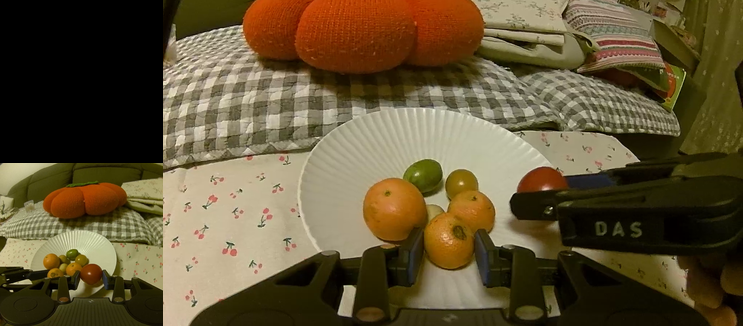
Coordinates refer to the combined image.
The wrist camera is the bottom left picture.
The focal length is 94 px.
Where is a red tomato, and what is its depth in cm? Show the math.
Pixel: (91, 274)
Edges: (85, 283), (97, 264)
Apparent span = sqrt((97 - 85)**2 + (283 - 264)**2) = 22 px
Physical span ~ 3.1 cm
Depth = focal length * physical span / apparent span = 94 * 3.1 / 22 = 13.2 cm
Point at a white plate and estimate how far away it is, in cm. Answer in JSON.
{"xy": [104, 250], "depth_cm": 22.7}
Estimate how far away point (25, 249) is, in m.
0.310
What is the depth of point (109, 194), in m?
0.253
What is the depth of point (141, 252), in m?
0.234
